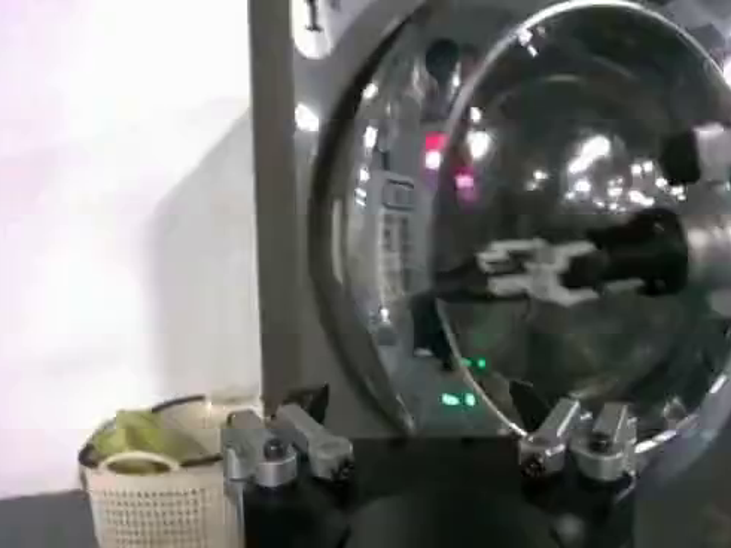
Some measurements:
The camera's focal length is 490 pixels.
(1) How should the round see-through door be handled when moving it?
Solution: Swing it gently by its rim
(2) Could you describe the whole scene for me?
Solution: A gripper's fingers reach in at the bottom of the view, in front of a grey machine with a round, glassy door standing open. Another robotic arm with a gripper shows in or through the shiny door, along with bright light reflections. At the lower left, a pale basket with holes holds something yellow-green against a white background.
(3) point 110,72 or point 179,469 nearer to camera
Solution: point 179,469
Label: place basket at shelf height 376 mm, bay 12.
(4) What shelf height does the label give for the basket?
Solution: 376 mm
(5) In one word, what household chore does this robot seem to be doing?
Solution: Laundry
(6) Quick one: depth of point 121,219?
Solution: ~129.5 centimeters
